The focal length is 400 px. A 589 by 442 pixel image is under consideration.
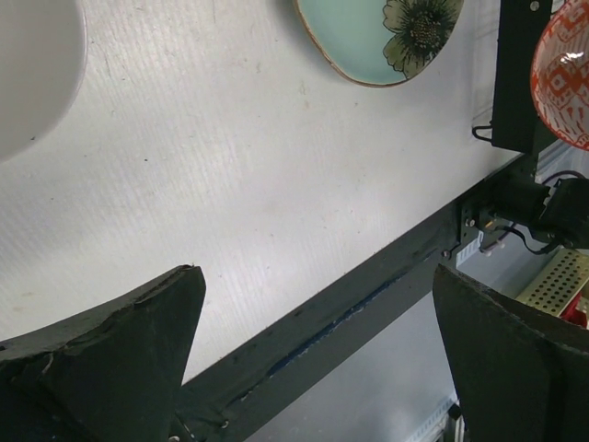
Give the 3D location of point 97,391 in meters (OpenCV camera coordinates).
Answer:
(-0.040, 0.035, 0.083)

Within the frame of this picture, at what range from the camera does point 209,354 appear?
358 mm

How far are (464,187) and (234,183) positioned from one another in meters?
0.34

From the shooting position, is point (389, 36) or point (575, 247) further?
point (575, 247)

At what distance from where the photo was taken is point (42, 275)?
25.7 cm

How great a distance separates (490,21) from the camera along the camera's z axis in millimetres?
421

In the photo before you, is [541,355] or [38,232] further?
[38,232]

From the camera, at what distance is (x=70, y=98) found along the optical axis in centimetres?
17.8

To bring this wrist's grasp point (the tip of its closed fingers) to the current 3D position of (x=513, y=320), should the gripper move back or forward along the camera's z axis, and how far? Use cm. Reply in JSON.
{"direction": "back", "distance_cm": 6.2}

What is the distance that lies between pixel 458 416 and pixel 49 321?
0.82m

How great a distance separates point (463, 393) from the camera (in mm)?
113

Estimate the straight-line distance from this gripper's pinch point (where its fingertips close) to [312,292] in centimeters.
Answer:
26.5

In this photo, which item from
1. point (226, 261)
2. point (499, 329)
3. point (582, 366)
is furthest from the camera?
point (226, 261)

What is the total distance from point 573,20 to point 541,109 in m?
0.06

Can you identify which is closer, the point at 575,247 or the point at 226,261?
the point at 226,261

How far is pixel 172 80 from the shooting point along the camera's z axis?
0.850 feet

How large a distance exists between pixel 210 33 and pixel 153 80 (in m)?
0.05

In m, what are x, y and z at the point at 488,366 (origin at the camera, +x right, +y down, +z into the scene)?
(0.049, 0.037, 0.096)

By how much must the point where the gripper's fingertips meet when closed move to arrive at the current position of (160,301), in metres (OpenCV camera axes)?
(-0.046, 0.002, -0.035)

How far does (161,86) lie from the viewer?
0.26 meters

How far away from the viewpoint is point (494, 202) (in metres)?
0.55

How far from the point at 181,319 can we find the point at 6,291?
180 mm

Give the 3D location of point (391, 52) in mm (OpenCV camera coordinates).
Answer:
(84, -146, 341)

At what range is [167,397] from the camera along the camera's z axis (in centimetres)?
11.8

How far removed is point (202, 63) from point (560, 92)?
0.825 ft

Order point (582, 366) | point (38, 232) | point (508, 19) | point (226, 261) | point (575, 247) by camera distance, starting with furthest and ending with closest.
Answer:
point (575, 247) > point (508, 19) > point (226, 261) > point (38, 232) > point (582, 366)

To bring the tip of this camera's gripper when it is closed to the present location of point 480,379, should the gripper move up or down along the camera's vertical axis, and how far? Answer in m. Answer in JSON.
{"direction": "down", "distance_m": 0.022}
